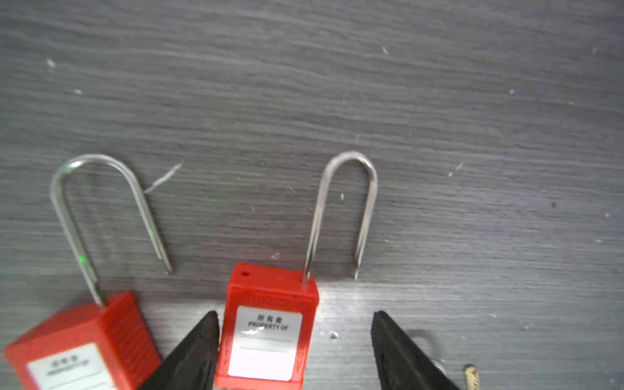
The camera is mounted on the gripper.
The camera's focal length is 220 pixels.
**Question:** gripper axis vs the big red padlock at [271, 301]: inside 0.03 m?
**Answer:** Yes.

